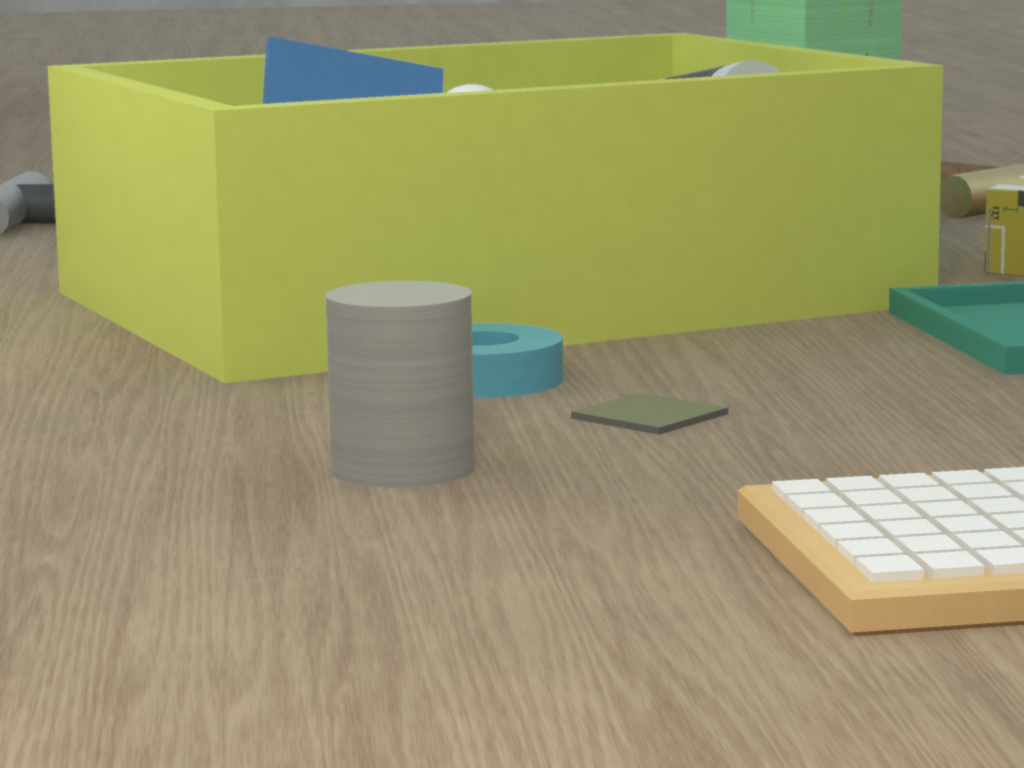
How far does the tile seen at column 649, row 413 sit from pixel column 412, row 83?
Roughly 0.328 metres
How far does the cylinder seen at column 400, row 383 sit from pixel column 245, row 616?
Roughly 0.164 metres
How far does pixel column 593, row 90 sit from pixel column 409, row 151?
Roughly 0.096 metres
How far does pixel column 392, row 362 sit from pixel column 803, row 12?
Roughly 0.579 metres
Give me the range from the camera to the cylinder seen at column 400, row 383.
Roughly 0.911 metres
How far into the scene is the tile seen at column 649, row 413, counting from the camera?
Roughly 1.018 metres
